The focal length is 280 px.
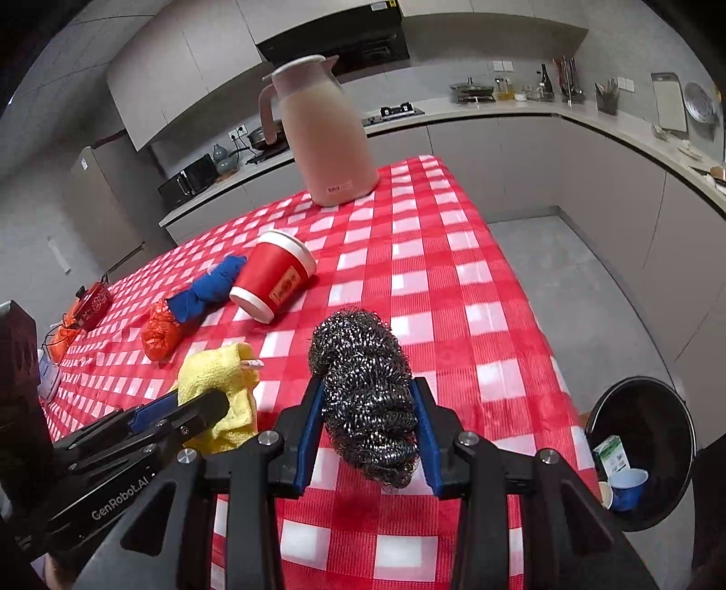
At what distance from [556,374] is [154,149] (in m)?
3.026

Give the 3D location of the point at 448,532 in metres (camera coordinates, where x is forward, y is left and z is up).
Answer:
(0.111, -0.045, -0.118)

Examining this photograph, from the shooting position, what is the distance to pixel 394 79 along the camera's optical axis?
144.1cm

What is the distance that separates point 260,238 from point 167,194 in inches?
88.05

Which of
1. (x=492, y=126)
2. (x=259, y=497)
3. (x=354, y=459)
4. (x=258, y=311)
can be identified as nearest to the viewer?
(x=259, y=497)

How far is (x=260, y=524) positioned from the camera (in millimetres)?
44

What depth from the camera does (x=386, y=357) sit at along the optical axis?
0.110 m

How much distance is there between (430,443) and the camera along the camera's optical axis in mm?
75

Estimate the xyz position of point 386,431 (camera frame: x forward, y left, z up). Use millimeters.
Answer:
(90, -7, -41)

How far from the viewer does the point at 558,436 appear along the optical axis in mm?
124

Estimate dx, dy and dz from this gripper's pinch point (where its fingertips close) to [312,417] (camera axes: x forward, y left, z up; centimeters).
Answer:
(-4.2, 1.9, 0.1)

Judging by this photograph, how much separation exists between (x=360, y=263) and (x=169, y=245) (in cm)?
241.4

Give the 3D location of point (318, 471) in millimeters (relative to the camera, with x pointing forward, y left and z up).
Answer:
(158, 30, -103)

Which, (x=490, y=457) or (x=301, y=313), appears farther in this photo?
(x=301, y=313)

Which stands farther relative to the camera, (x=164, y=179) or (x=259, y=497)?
(x=164, y=179)

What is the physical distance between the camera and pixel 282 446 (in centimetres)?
7.3

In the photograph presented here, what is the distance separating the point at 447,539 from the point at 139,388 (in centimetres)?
39.0

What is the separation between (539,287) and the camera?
1.250 meters

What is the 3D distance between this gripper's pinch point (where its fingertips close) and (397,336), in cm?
9.3

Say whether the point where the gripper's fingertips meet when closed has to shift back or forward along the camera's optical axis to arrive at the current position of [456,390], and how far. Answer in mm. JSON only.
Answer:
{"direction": "forward", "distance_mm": 42}

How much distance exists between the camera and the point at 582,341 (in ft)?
3.176

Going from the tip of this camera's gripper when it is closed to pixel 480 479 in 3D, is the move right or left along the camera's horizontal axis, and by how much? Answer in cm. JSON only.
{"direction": "right", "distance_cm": 2.8}

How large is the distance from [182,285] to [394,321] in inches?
16.84

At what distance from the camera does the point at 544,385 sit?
0.493ft

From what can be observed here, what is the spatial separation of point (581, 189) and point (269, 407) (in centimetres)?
182.5

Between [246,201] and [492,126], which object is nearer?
[492,126]

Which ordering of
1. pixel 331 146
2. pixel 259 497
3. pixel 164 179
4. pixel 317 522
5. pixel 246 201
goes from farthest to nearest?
pixel 164 179 → pixel 246 201 → pixel 331 146 → pixel 317 522 → pixel 259 497
